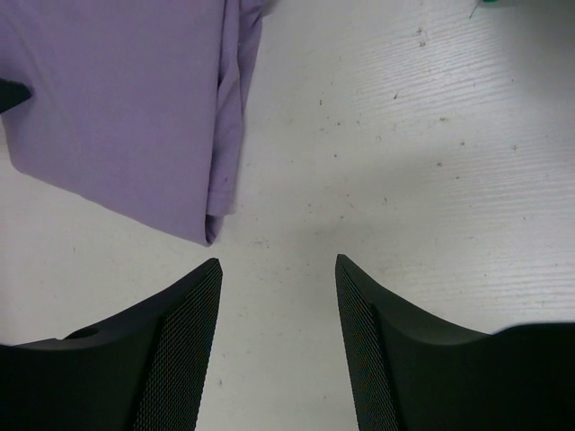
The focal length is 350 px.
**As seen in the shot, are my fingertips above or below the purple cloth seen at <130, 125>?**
below

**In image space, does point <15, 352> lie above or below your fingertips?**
below

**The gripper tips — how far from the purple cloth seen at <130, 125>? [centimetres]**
21.8 cm

